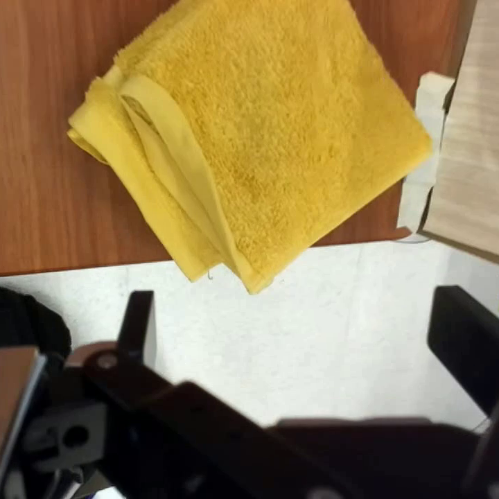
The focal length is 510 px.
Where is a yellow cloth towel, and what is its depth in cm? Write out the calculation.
Position in the image: (249, 123)
Endpoints: (140, 209), (362, 32)
Size in pixels = √((362 − 140)² + (209 − 32)²) = 284 px
True size ≈ 18.0 cm
Distance from the camera = focal length × true size ÷ size in pixels = 510 × 18.0 ÷ 284 = 32.3 cm
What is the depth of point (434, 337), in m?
0.160
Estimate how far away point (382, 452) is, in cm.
8.8
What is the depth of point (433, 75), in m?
0.380
